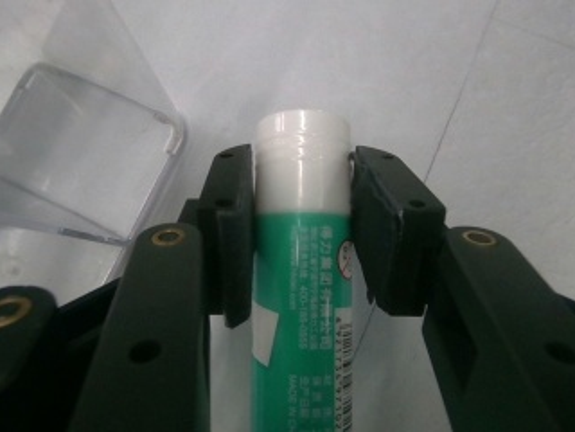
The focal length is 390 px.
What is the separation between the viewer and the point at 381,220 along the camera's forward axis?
8.1 cm

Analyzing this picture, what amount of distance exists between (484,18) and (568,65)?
0.099 ft

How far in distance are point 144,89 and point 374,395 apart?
4.58 inches

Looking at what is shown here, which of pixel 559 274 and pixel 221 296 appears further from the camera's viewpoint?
pixel 559 274

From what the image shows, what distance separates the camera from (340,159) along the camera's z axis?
0.10 metres

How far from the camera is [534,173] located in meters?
0.12

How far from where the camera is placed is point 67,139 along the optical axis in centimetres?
12.2

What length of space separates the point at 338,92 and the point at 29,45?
0.10m

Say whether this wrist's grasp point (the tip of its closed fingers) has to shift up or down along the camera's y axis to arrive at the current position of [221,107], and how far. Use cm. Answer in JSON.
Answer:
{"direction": "up", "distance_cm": 3.0}

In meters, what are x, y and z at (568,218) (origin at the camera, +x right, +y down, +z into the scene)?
(0.084, 0.001, 0.118)

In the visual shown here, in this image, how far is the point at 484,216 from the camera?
118 millimetres

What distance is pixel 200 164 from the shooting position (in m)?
0.12

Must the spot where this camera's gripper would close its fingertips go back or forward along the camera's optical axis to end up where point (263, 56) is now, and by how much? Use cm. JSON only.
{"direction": "forward", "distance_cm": 1.8}

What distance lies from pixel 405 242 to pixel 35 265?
0.11 m

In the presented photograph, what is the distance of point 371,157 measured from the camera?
9.4 cm

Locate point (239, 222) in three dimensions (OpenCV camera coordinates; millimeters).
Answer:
(-10, 1, 78)

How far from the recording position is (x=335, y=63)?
12.6cm

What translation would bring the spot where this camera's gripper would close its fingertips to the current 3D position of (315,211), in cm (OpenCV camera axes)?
(0.5, 0.4, -1.9)

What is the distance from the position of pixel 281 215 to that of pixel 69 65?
9.3 centimetres

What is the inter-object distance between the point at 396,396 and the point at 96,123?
12.3 centimetres

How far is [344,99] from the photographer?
12.4cm

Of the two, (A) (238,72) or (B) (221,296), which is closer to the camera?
(B) (221,296)

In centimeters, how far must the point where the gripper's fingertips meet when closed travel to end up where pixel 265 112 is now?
3.3

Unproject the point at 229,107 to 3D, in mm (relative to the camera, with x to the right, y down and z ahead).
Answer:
(-19, -35, 123)

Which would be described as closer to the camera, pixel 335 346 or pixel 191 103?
pixel 335 346
